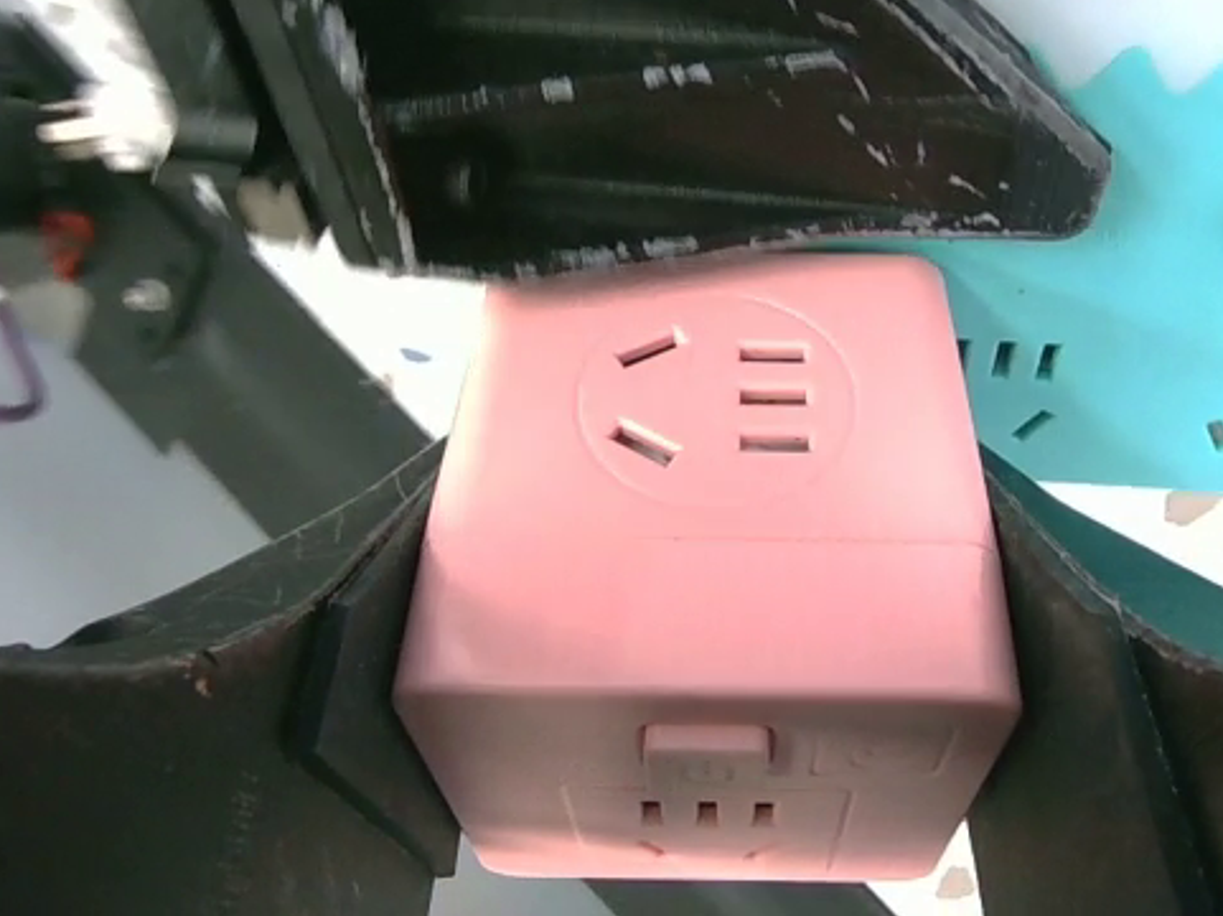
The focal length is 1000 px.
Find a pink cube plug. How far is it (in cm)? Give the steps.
Location: (705, 566)
Edges: (419, 563), (999, 570)
Apparent span = √((999 − 419)² + (570 − 563)²) = 580 px
Real span ≈ 5.8 cm
Distance = focal length × real span / apparent span = 1000 × 5.8 / 580 = 10.0 cm
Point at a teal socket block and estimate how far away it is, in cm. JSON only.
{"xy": [1214, 311], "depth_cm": 13.4}
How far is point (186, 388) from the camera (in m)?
0.431
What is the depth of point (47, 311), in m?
0.461
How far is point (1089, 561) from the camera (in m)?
0.091
